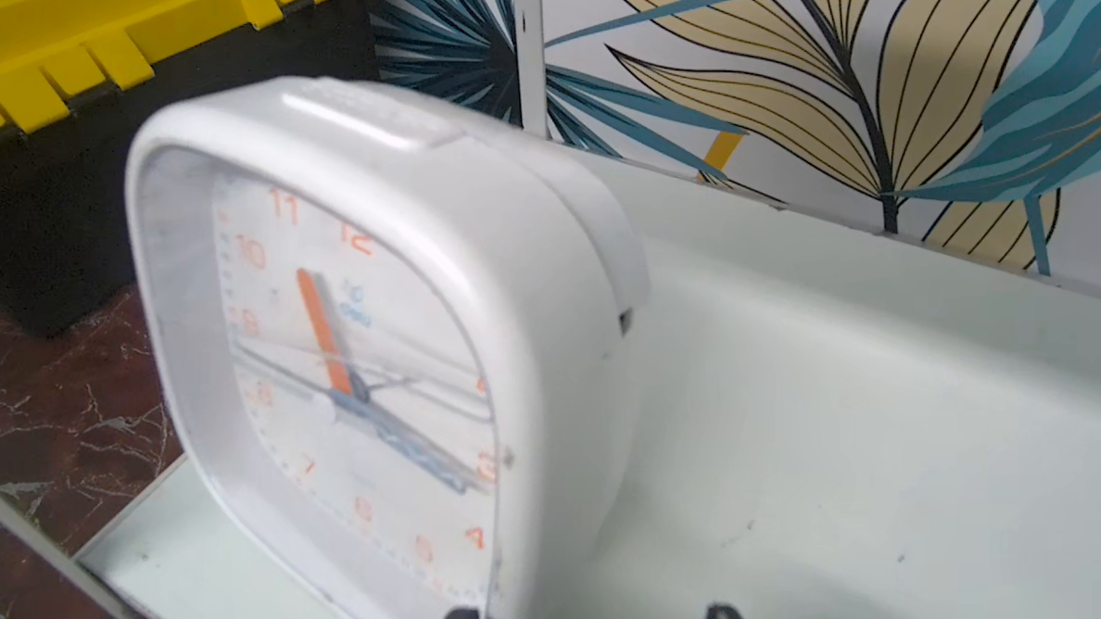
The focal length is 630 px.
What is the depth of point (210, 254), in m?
0.120
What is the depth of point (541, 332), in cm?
7.9
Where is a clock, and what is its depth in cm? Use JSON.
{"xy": [463, 225], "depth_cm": 7.8}
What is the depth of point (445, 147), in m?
0.087
